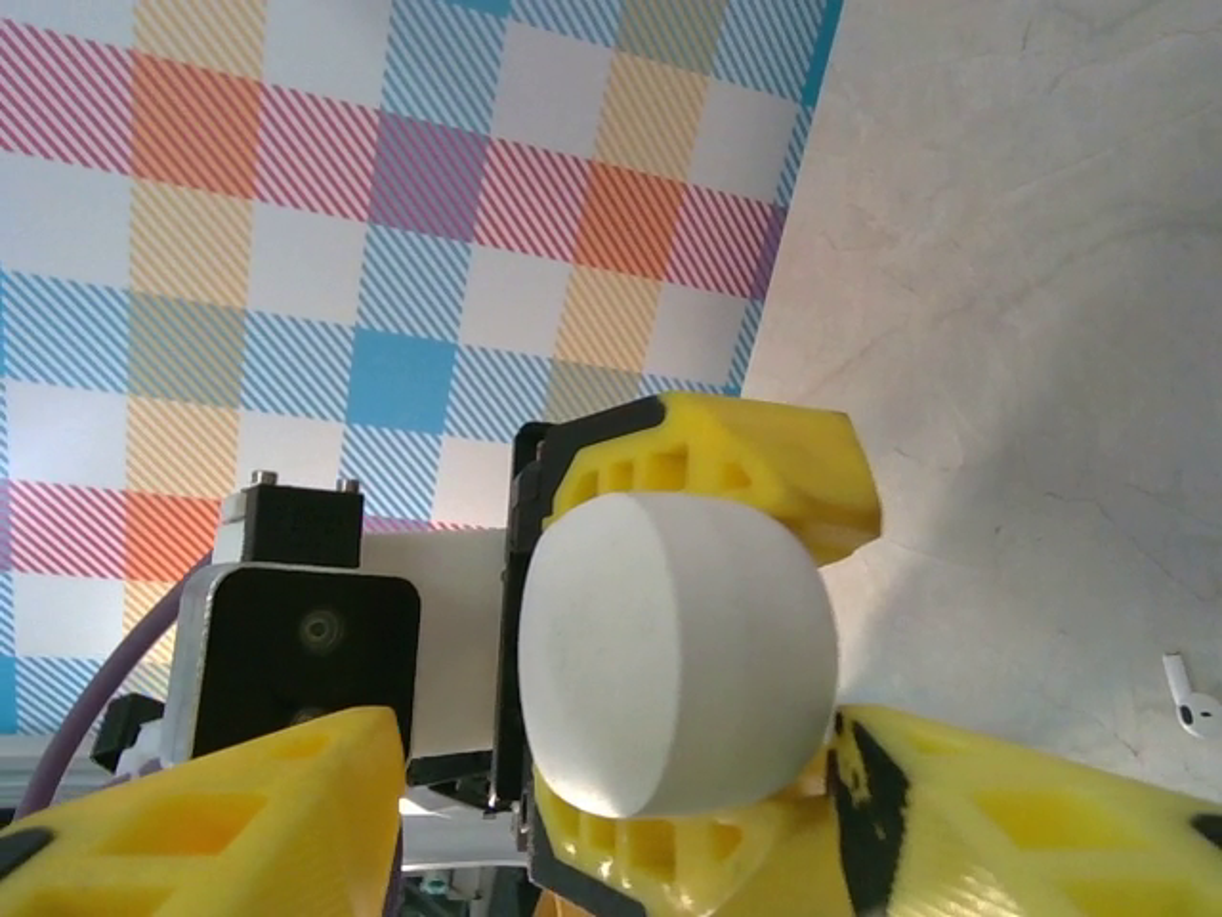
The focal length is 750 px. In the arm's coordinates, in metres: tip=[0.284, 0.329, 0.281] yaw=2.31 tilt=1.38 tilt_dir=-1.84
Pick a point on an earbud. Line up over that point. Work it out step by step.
Earbud: pixel (1188, 692)
Going straight down, the gripper lands at: (614, 744)
Gap right in the image ≈ -0.106 m (measured parallel to the ground, though from here the point appears right of the landing spot)
Gap up in the image ≈ 0.048 m
Image right, in the arm's axes = (cos(yaw), sin(yaw)) = (cos(2.31), sin(2.31)) = (-0.674, 0.739)
Image up, in the arm's axes = (-sin(yaw), cos(yaw)) = (-0.739, -0.674)
Move = gap right × image right + gap up × image up = -0.106 × (-0.674, 0.739) + 0.048 × (-0.739, -0.674) = (0.036, -0.111) m
New position = tip + move = (0.284, 0.329) + (0.036, -0.111) = (0.320, 0.218) m
Length of the move = √(0.036² + (-0.111)²) = 0.117 m
Lined up before moving (within 0.02 m)? 0.117 ≥ 0.02, so no
